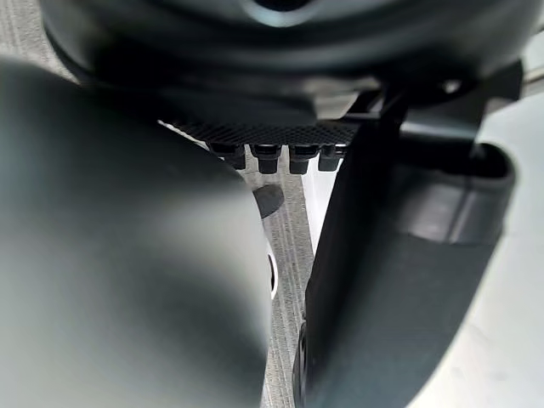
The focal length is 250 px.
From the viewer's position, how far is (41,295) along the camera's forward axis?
40 millimetres

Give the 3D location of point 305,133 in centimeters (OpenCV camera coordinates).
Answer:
(0.6, -2.4, 7.2)

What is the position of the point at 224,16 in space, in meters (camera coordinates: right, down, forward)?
(-0.009, -0.031, 0.039)

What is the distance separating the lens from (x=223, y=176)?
87 mm

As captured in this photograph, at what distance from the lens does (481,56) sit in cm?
4.2

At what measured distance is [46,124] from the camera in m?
0.046

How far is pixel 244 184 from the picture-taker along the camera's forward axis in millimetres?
103

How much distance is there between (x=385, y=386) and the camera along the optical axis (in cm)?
6.3

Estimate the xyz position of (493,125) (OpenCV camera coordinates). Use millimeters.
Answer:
(132, -57, 159)

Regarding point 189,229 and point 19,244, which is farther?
point 189,229

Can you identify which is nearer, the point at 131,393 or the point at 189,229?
the point at 131,393

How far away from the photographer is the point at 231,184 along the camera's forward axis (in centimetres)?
9.1

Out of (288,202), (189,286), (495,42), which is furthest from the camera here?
(288,202)

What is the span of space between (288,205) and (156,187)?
53.1 centimetres

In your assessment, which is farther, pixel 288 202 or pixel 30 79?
pixel 288 202

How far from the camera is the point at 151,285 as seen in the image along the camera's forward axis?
5.6 centimetres

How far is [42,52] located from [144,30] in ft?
2.363

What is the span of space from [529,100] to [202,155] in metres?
0.176

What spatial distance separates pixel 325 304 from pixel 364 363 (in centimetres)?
1.6

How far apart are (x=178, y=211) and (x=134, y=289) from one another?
2.2cm

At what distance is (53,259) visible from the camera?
4.3cm

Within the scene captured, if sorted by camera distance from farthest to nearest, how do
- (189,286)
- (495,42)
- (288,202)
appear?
(288,202)
(189,286)
(495,42)

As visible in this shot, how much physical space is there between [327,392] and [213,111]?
80 millimetres
